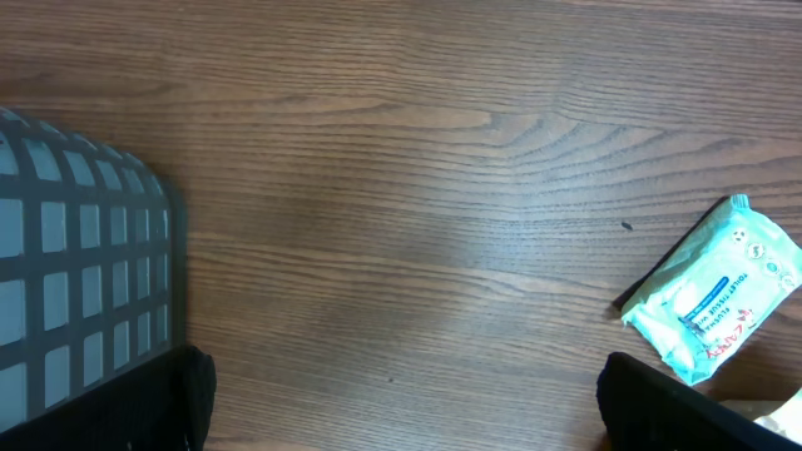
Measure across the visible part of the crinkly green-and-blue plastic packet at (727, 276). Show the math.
Physical size ≈ 12.1 cm
Opposite edges: (657, 350), (777, 225)
Apparent size = √((777 - 657)² + (350 - 225)²) = 173 px
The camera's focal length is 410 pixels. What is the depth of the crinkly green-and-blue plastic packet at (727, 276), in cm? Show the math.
Depth = focal length × physical size / apparent size = 410 × 12.1 / 173 = 28.7 cm
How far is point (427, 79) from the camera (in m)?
0.319
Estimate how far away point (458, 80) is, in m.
0.317
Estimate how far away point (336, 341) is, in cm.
32.9
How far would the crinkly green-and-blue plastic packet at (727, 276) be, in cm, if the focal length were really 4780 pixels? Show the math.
Depth = focal length × physical size / apparent size = 4780 × 12.1 / 173 = 334.3 cm
